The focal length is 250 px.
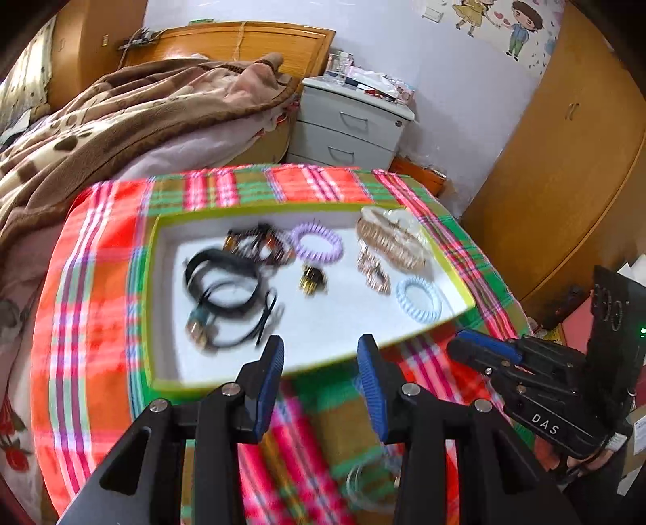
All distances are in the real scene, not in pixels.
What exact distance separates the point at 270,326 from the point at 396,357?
0.348 feet

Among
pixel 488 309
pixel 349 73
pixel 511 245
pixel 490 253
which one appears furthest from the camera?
pixel 490 253

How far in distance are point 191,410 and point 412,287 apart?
230mm

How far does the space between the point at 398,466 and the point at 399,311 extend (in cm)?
13.7

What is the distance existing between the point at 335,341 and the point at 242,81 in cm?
82.5

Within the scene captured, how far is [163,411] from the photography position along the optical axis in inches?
2.40

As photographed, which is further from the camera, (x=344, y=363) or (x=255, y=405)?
(x=344, y=363)

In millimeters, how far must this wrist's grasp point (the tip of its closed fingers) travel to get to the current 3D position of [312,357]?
49

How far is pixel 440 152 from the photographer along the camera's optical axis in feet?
3.586

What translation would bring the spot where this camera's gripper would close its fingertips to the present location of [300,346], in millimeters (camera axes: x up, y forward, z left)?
(-15, 47, 14)

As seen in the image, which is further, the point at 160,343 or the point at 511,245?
the point at 511,245

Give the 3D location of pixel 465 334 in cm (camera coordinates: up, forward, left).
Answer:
(-4.4, 16.8, -11.5)

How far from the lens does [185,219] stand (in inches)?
7.69

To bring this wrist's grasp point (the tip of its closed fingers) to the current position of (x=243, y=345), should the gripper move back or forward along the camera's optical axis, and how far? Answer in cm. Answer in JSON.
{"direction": "forward", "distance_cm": 3.5}

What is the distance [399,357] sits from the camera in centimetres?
19.4

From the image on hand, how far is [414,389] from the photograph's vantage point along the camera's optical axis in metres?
0.077

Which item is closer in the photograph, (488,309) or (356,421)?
(356,421)

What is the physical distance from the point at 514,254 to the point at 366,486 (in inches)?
40.52

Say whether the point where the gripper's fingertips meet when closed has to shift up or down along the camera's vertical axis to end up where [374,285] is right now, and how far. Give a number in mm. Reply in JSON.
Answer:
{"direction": "up", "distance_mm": 28}

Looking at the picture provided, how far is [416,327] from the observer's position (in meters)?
0.216

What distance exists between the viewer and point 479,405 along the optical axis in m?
0.064

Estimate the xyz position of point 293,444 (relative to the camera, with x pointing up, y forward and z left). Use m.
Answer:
(-0.107, 0.133, 0.016)

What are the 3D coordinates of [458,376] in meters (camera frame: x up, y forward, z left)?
(-0.093, 0.195, -0.131)

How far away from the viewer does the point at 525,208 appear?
29.05 inches

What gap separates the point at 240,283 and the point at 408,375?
158mm

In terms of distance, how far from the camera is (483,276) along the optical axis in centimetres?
30.3

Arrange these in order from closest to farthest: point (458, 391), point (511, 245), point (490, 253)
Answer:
point (458, 391) → point (511, 245) → point (490, 253)
